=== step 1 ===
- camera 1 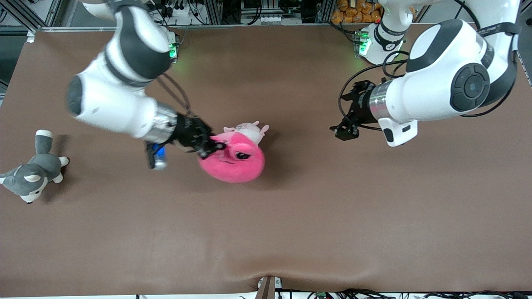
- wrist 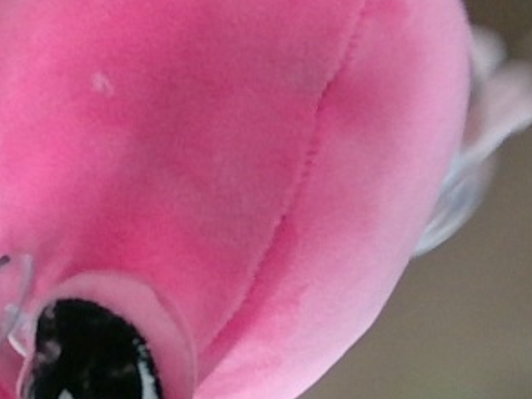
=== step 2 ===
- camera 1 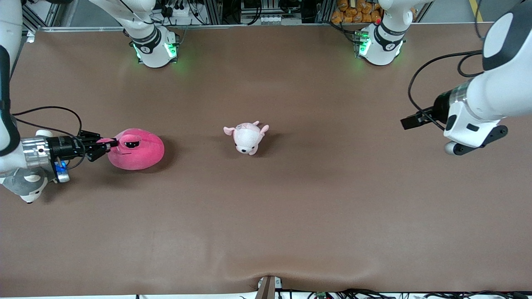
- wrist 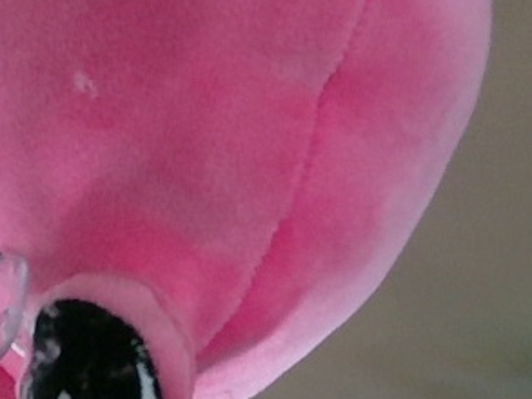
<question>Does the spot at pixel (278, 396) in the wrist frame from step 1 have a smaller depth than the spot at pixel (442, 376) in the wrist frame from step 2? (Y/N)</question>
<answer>Y.</answer>
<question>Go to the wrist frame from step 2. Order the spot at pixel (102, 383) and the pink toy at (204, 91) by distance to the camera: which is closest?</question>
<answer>The spot at pixel (102, 383).</answer>
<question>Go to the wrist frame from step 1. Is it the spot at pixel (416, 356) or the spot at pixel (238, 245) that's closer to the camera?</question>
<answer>The spot at pixel (238, 245).</answer>
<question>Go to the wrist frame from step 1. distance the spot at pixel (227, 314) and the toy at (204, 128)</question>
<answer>0.037 meters.</answer>
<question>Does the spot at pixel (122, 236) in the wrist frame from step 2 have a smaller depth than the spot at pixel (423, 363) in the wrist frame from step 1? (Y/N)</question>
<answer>Y.</answer>
